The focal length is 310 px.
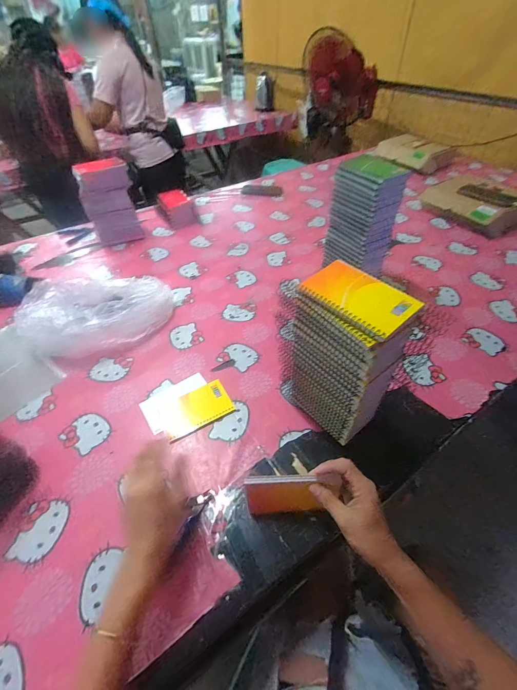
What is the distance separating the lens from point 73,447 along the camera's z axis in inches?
21.47

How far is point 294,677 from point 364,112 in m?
2.543

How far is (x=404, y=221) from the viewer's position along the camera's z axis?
1112 millimetres

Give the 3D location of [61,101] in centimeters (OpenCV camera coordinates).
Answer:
(-93.3, -115.1, 147.1)

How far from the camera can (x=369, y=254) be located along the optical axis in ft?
2.398

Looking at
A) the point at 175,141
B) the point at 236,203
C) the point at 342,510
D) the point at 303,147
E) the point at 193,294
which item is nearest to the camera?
the point at 342,510

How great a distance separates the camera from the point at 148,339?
72.1 centimetres

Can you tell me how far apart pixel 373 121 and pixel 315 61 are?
51.0 cm

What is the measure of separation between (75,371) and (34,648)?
1.458ft

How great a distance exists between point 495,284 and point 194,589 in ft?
3.185

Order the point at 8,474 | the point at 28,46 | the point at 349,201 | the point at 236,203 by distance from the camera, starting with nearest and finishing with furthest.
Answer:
1. the point at 8,474
2. the point at 349,201
3. the point at 236,203
4. the point at 28,46

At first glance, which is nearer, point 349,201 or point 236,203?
point 349,201

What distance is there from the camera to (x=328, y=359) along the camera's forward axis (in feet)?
1.378

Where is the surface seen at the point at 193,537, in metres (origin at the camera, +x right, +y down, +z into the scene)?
(-0.094, 0.278, 0.448)

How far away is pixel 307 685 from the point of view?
0.446 meters

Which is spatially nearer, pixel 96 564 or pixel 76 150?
pixel 96 564

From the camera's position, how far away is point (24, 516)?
47.1cm

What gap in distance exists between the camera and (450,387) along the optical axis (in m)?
0.622

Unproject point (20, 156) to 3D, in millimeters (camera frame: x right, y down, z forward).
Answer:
(-1206, -957, 1574)

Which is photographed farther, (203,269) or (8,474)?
(203,269)

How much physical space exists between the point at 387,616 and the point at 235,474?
13.56 inches

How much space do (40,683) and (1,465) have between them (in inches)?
12.12

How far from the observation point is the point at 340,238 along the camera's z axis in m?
0.778
